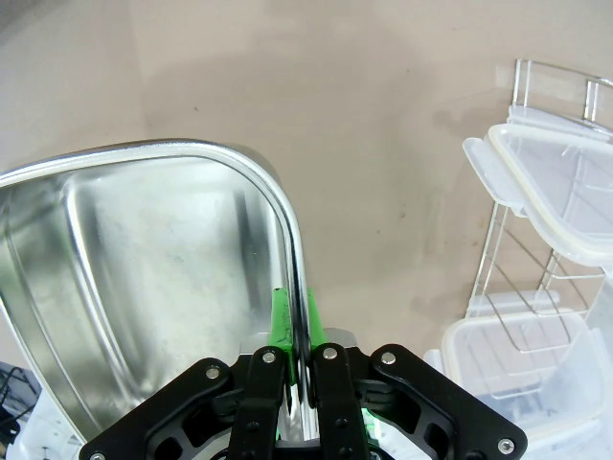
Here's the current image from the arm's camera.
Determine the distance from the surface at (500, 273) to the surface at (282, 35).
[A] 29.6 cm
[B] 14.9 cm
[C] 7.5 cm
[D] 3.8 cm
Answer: [A]
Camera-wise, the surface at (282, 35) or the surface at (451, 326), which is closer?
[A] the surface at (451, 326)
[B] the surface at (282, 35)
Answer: [B]
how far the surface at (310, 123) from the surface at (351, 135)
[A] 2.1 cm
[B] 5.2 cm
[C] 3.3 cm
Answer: [C]
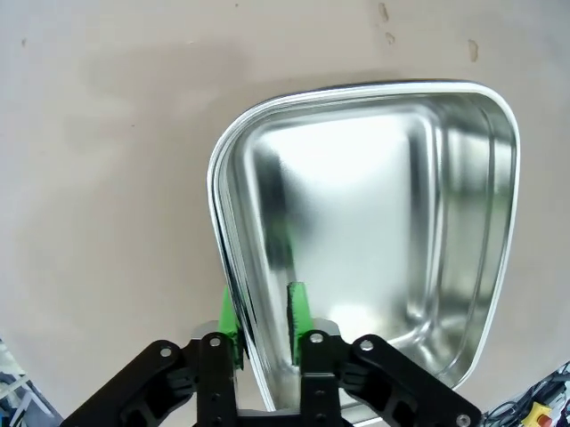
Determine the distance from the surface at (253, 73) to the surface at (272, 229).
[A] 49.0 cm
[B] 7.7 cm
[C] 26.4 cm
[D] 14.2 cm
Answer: [B]
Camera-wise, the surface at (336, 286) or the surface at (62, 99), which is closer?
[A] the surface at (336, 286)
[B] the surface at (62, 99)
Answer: [B]
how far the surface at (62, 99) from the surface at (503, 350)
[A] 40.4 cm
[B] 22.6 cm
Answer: [A]
